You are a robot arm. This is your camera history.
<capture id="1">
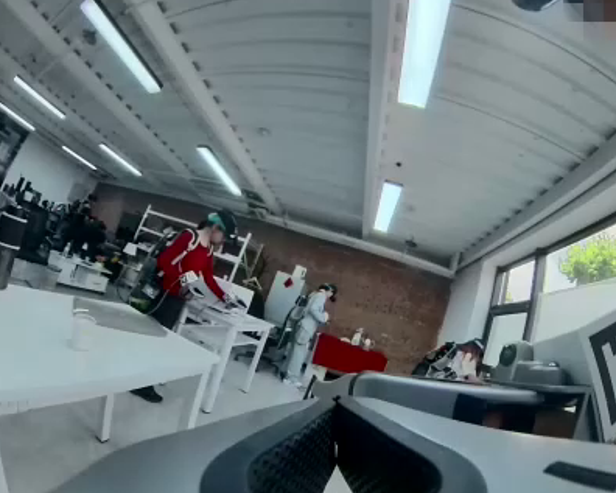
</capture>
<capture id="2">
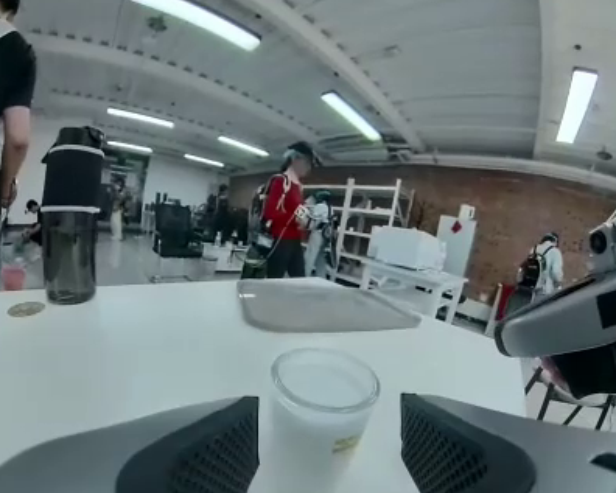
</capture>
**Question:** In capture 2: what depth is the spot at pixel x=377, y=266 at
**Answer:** 1.52 meters

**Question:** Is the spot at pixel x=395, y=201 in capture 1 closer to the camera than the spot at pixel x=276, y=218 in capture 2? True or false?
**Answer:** False

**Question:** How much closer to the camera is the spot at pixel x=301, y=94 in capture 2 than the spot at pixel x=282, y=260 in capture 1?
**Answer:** 1.52 meters

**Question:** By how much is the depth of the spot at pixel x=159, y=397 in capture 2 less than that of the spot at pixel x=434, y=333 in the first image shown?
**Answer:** 3.64 meters

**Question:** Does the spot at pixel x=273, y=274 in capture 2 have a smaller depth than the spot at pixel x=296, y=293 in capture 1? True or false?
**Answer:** True

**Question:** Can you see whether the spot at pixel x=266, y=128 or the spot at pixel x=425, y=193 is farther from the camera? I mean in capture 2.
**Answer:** The spot at pixel x=266, y=128

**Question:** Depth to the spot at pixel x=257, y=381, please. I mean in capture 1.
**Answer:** 2.64 meters

